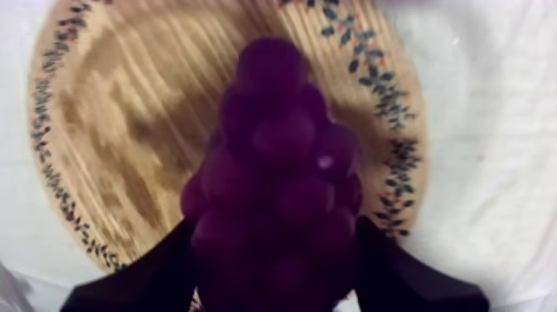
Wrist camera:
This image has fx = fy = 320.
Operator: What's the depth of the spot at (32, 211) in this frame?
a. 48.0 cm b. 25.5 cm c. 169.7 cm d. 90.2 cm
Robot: b
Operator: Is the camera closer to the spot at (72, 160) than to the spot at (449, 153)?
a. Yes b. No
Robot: b
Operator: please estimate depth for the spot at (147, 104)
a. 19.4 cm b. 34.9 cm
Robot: a
